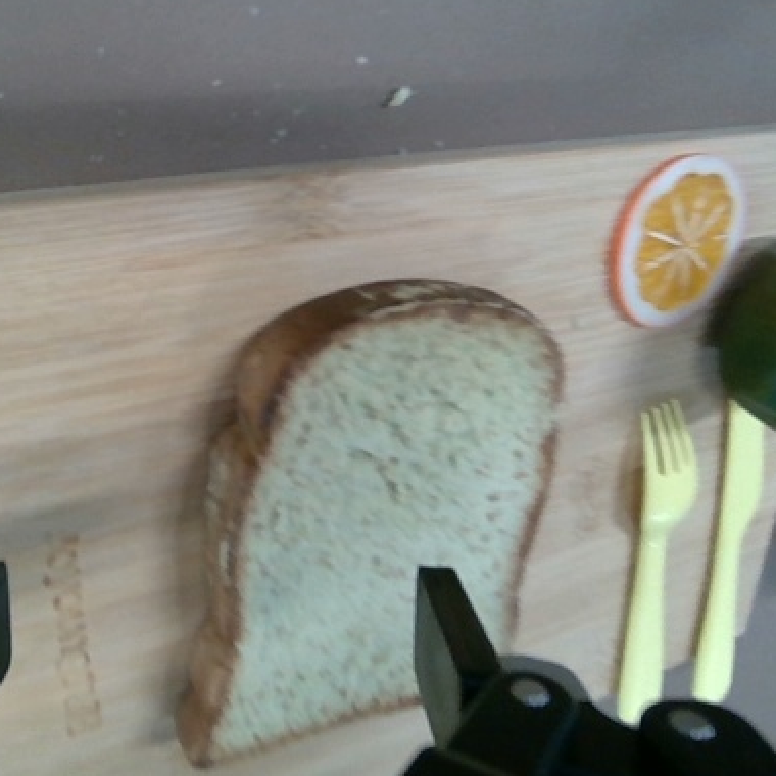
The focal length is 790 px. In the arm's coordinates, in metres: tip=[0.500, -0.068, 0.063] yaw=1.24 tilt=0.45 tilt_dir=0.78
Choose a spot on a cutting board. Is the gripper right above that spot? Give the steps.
Cutting board: at (82, 321)
Spot straight below the gripper: (149, 477)
Gap right in the picture ≈ -0.014 m
Gap up in the picture ≈ 0.046 m
Picture right, in the arm's axes = (cos(yaw), sin(yaw)) = (cos(1.24), sin(1.24)) = (0.325, 0.946)
Picture up, in the arm's axes = (-sin(yaw), cos(yaw)) = (-0.946, 0.325)
Move = gap right × picture right + gap up × picture up = -0.014 × (0.325, 0.946) + 0.046 × (-0.946, 0.325) = (-0.048, 0.002) m
Target = tip + move = (0.500, -0.068) + (-0.048, 0.002) = (0.452, -0.066) m
Distance to move = √((-0.048)² + 0.002²) = 0.048 m
Lined up (within 0.02 m)? 0.048 ≥ 0.02, so no
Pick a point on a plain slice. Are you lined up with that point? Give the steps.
Plain slice: at (384, 450)
Spot straight below the gripper: (149, 477)
Gap right in the picture ≈ 0.063 m
Gap up in the picture ≈ 0.002 m
Picture right, in the arm's axes = (cos(yaw), sin(yaw)) = (cos(1.24), sin(1.24)) = (0.325, 0.946)
Picture up, in the arm's axes = (-sin(yaw), cos(yaw)) = (-0.946, 0.325)
Move = gap right × picture right + gap up × picture up = 0.063 × (0.325, 0.946) + 0.002 × (-0.946, 0.325) = (0.019, 0.060) m
Target = tip + move = (0.500, -0.068) + (0.019, 0.060) = (0.519, -0.008) m
Distance to move = √(0.019² + 0.060²) = 0.063 m
Lined up (within 0.02 m)? 0.063 ≥ 0.02, so no
